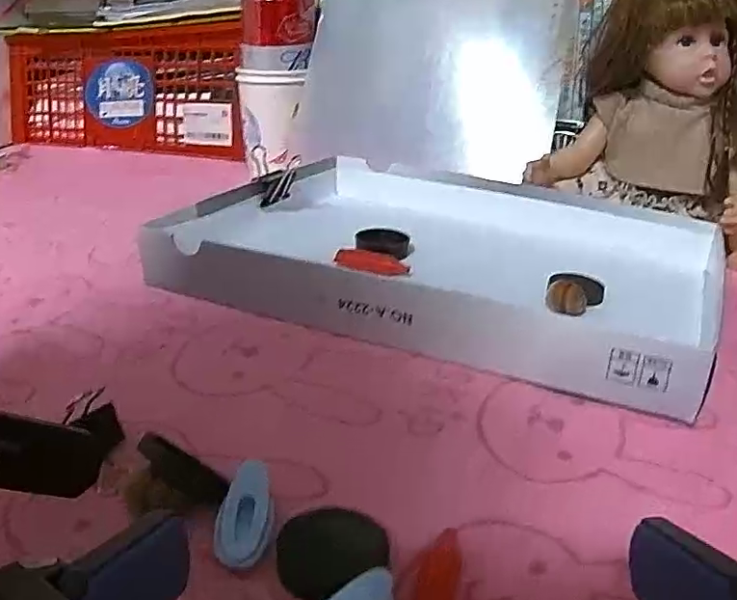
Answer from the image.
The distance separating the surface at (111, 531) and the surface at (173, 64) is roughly 61.4 cm.
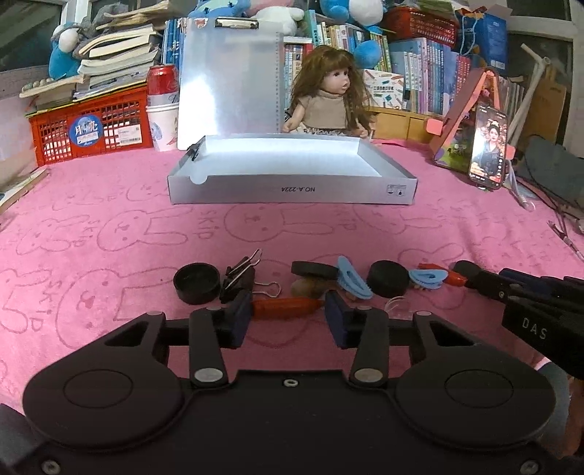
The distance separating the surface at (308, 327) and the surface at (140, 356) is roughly 12.1 cm.
